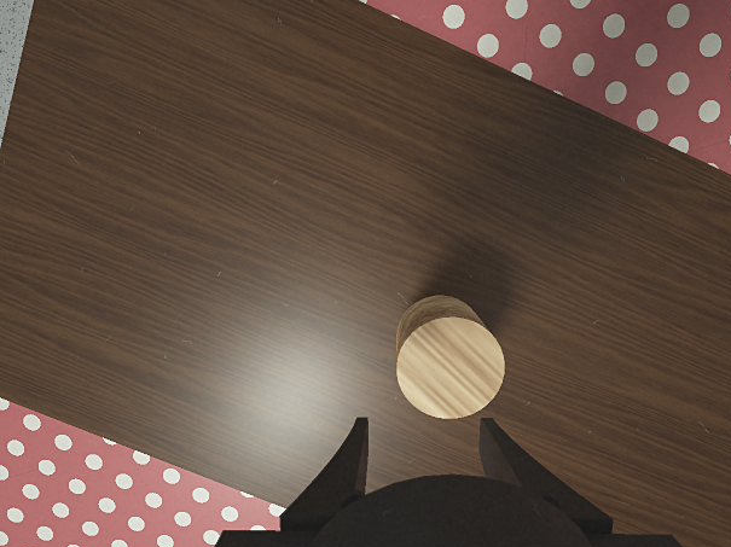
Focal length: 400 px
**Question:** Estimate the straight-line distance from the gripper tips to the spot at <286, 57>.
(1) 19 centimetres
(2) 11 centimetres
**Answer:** (1)

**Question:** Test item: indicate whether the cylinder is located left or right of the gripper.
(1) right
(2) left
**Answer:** (1)

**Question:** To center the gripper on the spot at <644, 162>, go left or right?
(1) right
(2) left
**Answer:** (1)

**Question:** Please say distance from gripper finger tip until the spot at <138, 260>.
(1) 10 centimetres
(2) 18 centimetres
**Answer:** (2)

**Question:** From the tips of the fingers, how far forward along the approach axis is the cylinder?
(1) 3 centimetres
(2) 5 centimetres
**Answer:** (2)

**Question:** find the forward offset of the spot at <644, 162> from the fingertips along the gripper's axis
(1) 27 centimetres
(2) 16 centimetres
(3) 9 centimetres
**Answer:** (3)

